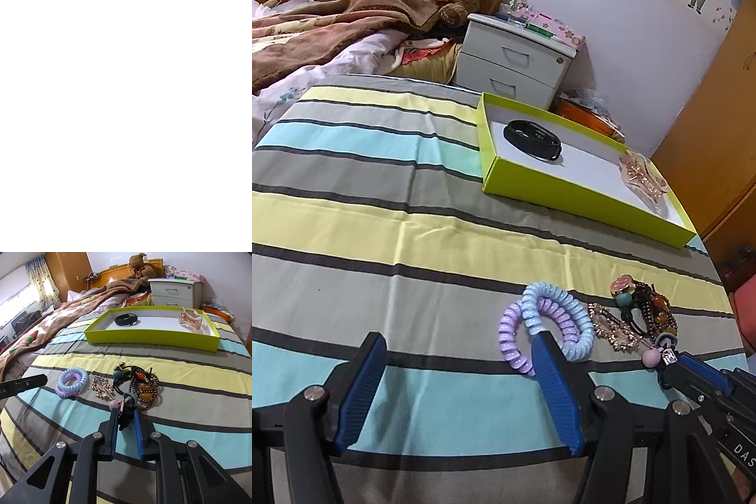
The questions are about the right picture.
Input: Can you tell me which is farther away, the white nightstand at (517,63) or point (670,162)?
Output: Point (670,162)
Input: Can you tell how far point (622,142) is from the camera?
Output: 119 centimeters
Input: I want to know how far point (525,72) is from the camera.
Output: 88 centimeters
Input: Please give distance of the white nightstand at (517,63) from point (507,474).
Output: 109 centimeters
Input: Point (408,159) — depth?
Output: 22 centimeters
Input: From the camera's point of view, is point (482,90) or point (507,474) farther away?
Output: Point (482,90)
